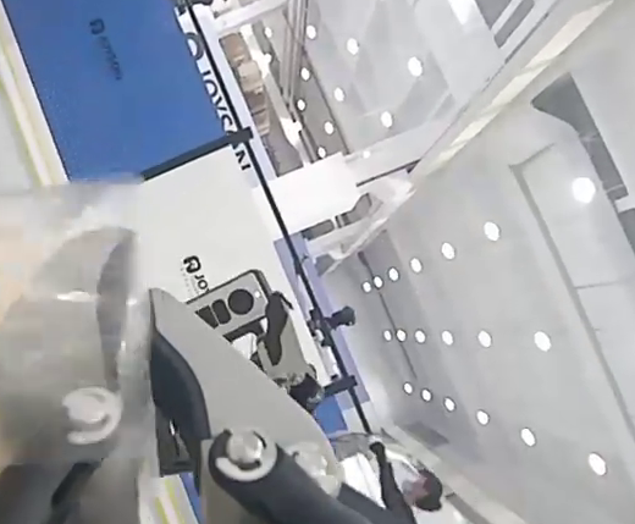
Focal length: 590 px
The surface at [78, 150] vs the surface at [471, 272]: is the first one farther from the camera? (Y/N)
=> N
Distance of the surface at [623, 407] from the lens? Answer in cm. No need to be exact. Number only.
=> 607
Would you say the surface at [448, 101] sits under 1000 cm away from the camera? (Y/N)
=> Y
Which has more distance from the camera: the surface at [572, 164] or the surface at [209, 270]?
=> surface at [572, 164]
From this vantage point, how far off is the surface at [26, 77]? Answer in cm. No need to be exact. Number only.
=> 304
